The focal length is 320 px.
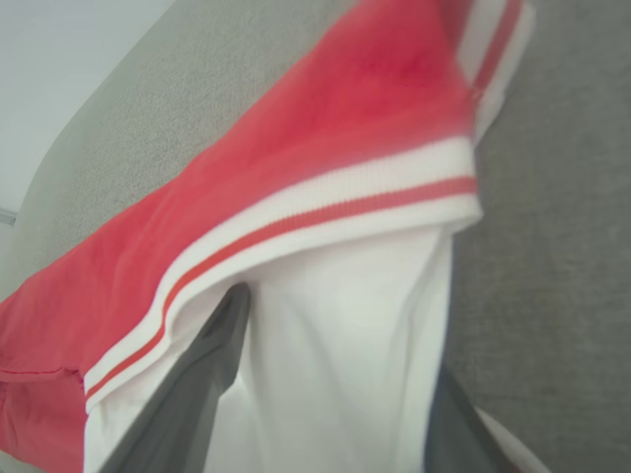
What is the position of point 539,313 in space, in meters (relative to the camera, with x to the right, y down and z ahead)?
(0.049, 0.017, 0.071)

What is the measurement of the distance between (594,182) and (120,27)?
0.68m

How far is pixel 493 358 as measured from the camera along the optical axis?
0.242 ft

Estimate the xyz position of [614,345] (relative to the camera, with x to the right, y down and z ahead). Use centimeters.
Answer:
(5.8, 2.1, 6.1)

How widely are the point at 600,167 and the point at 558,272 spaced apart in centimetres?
2.5

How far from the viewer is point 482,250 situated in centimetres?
8.2

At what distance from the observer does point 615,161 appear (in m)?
0.07

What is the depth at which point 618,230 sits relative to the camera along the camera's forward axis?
6.7cm

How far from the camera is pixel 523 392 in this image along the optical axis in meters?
0.07

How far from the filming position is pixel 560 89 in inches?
3.22

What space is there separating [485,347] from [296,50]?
140 millimetres

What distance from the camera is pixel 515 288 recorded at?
0.248 feet

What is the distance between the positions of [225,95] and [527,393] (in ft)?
0.60

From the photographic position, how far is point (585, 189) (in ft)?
0.24

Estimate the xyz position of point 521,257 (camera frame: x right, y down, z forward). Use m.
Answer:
(0.048, 0.005, 0.076)

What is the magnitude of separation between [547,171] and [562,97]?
0.77 inches

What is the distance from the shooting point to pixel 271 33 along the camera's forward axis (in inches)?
6.78

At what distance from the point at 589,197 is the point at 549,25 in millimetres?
51

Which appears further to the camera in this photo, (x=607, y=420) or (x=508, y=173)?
(x=508, y=173)
